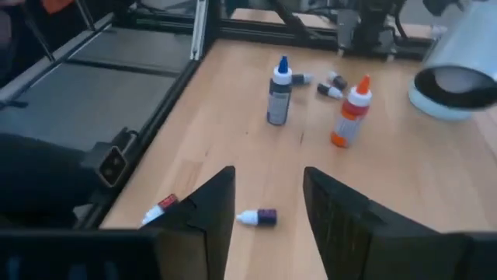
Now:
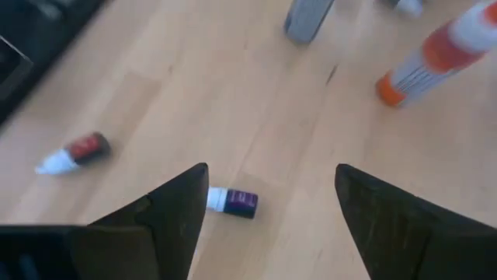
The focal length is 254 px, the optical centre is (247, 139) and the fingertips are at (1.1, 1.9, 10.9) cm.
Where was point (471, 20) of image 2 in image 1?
[354, 93]
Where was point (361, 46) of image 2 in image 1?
[314, 118]
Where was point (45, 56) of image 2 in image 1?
[134, 159]
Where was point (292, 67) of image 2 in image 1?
[277, 138]
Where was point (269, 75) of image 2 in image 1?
[265, 145]
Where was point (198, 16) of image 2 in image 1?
[216, 122]
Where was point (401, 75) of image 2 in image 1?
[338, 127]
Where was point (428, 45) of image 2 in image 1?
[342, 109]
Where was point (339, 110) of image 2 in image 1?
[312, 156]
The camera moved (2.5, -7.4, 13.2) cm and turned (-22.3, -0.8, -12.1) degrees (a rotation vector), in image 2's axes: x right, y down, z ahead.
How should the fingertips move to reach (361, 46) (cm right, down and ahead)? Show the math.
Match in image 1: (314, 118)
Lens distortion: small, but the parallax is too slight for a reliable depth
Depth by eye ≈ 25.8 cm
Right of the camera ≈ 11.7 cm
Down from the camera ≈ -9.6 cm
Offset = (right, down, depth) − fingertips = (11.7, -9.6, 25.8) − (1.1, 1.9, 10.9) = (10.6, -11.5, 14.9) cm
If I closed now, would that point be between the fingertips? no
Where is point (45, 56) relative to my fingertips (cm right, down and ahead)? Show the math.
Match in image 1: (134, 159)
Lens distortion: small
Without the rotation = (134, 159) rotated by (22.3, 0.8, 12.1) degrees = (140, 32)
Shift in x = 140 − 45 = 95 px
Pixels from centre = 140 − 247 = -107 px
Depth = (focal length × move right − pixels from centre × move ahead) / shift = (254 × 2.5 − (-107) × 13.2) / 95 = (635 − (-1412.4)) / 95 = 2047.4 / 95 = 21.6 cm
Right of the camera ≈ -17.5 cm
Down from the camera ≈ -7.1 cm
Offset = (right, down, depth) − fingertips = (-17.5, -7.1, 21.6) − (1.1, 1.9, 10.9) = (-18.6, -9.0, 10.7) cm
If I closed now, would that point be between the fingertips? no
